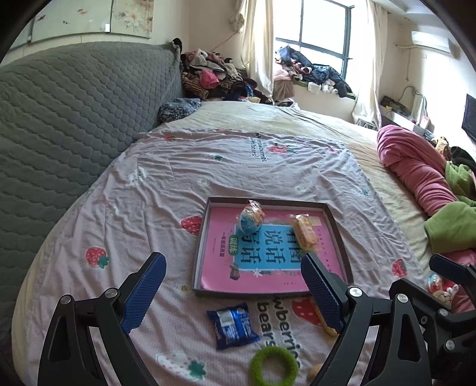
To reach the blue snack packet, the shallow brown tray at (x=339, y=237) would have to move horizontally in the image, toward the left.
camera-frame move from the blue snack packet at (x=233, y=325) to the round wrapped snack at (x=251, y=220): 0.036 m right, 0.159 m up and 0.126 m forward
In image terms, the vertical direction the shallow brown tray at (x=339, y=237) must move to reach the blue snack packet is down.
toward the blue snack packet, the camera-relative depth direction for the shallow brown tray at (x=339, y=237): closer
